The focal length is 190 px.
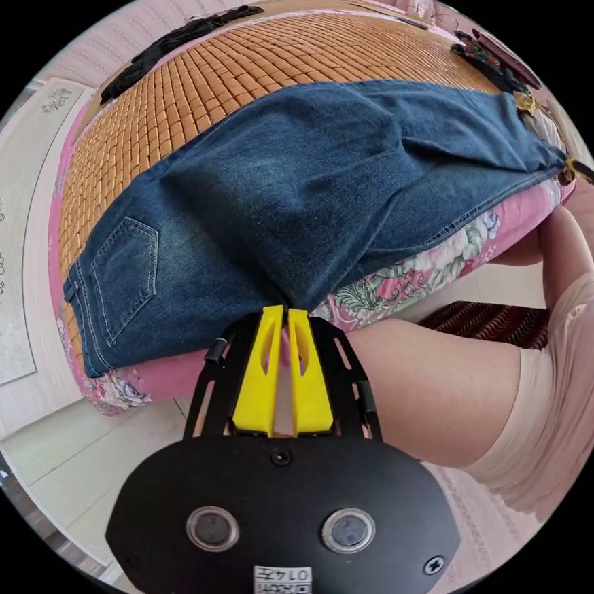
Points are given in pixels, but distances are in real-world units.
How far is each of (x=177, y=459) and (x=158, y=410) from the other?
952 millimetres

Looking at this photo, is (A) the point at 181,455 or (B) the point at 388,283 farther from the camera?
(B) the point at 388,283

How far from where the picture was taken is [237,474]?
0.04 metres

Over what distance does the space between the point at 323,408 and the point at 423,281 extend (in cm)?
19.4

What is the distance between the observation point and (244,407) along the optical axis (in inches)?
2.44

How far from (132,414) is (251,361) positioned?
843 millimetres

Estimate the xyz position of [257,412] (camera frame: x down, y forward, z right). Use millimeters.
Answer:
(42, 60, -14)

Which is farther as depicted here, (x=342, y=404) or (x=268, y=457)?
(x=342, y=404)

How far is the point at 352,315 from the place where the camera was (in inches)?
7.80

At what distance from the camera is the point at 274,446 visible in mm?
45

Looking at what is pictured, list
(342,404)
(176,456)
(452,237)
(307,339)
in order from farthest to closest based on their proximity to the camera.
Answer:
(452,237) > (307,339) > (342,404) > (176,456)

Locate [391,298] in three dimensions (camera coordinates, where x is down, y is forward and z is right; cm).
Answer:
(0.1, 19.5, 10.4)

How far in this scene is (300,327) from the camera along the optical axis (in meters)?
0.10

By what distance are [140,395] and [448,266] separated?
49.6 centimetres

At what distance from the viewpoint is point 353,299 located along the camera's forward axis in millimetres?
190

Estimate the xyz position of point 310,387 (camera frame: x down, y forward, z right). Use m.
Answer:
(0.036, 0.071, 0.006)

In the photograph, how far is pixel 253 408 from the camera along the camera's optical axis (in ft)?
0.20

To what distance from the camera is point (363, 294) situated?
0.619ft

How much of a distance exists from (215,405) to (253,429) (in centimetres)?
1.8

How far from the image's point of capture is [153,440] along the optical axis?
0.50m

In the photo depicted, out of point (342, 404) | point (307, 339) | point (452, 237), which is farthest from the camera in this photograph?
point (452, 237)

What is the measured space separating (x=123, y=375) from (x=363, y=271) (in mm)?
384

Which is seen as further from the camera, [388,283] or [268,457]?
[388,283]
